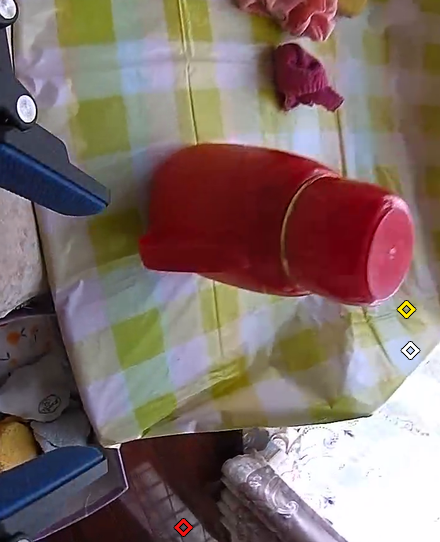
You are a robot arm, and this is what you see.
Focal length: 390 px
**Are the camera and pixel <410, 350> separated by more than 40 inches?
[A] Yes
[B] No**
B

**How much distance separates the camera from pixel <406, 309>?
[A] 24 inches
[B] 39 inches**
A

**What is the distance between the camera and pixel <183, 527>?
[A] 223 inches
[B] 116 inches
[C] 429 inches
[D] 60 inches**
D

